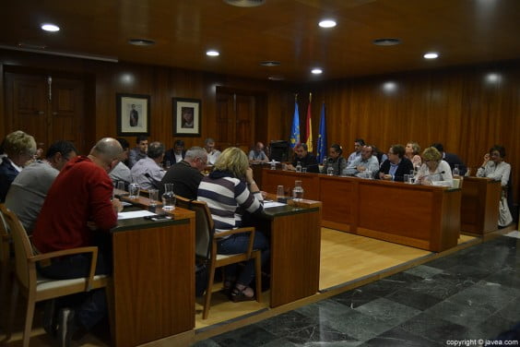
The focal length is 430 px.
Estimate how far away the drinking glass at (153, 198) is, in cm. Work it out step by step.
Edges: (153, 189), (154, 207)
Real size parallel to the image plane ≈ 14.4 cm
Apparent size = √((154 - 153)² + (207 - 189)²) = 18 px
Distance from the camera = focal length × real size / apparent size = 430 × 14.4 / 18 = 344.0 cm
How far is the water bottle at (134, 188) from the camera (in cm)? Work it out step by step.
Edges: (133, 179), (133, 198)
Real size parallel to the image plane ≈ 16.8 cm
Apparent size = 198 - 179 = 19 px
Distance from the camera = focal length × real size / apparent size = 430 × 16.8 / 19 = 380.2 cm
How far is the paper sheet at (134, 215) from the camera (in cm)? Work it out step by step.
Edges: (117, 216), (155, 213)
Real size parallel to the image plane ≈ 26.0 cm
Apparent size = √((155 - 117)² + (216 - 213)²) = 38 px
Distance from the camera = focal length × real size / apparent size = 430 × 26.0 / 38 = 294.2 cm
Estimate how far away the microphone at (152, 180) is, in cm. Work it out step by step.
Edges: (144, 175), (160, 186)
Real size parallel to the image plane ≈ 21.0 cm
Apparent size = √((160 - 144)² + (186 - 175)²) = 19 px
Distance from the camera = focal length × real size / apparent size = 430 × 21.0 / 19 = 475.3 cm
